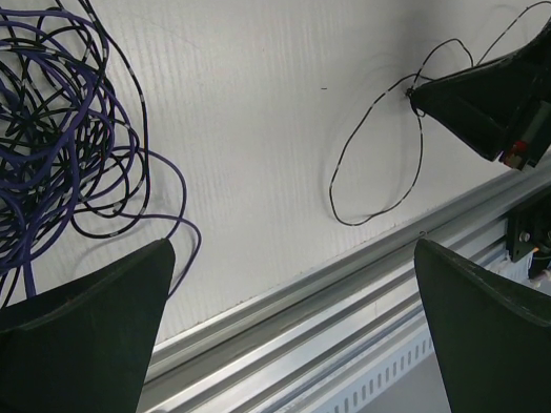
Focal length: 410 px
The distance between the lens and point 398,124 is 12.7 inches.
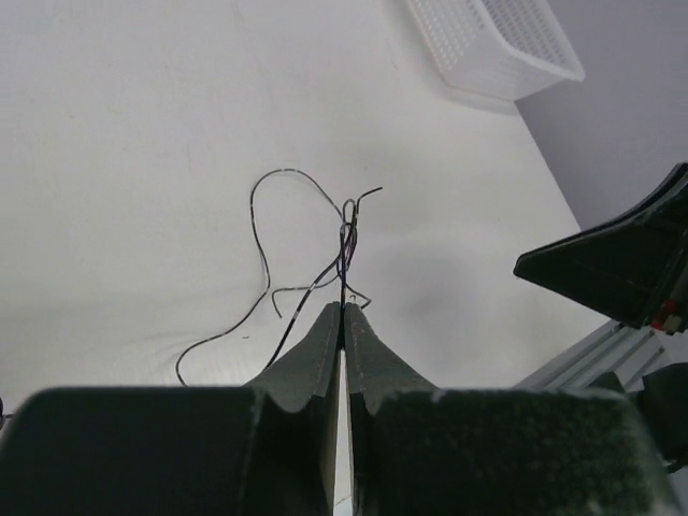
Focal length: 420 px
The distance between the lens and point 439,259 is 17.3 inches.
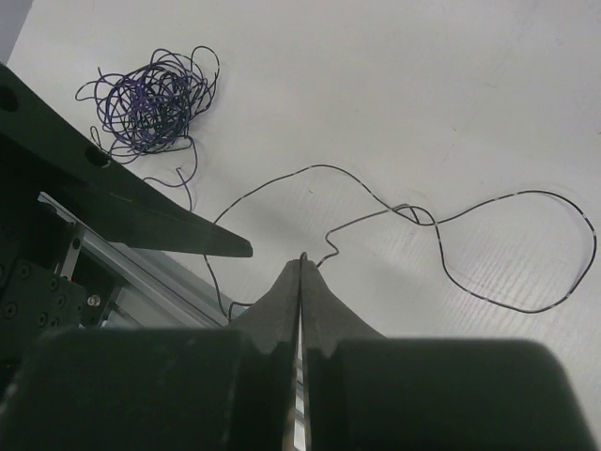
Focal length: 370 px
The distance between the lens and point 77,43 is 18.4 inches.
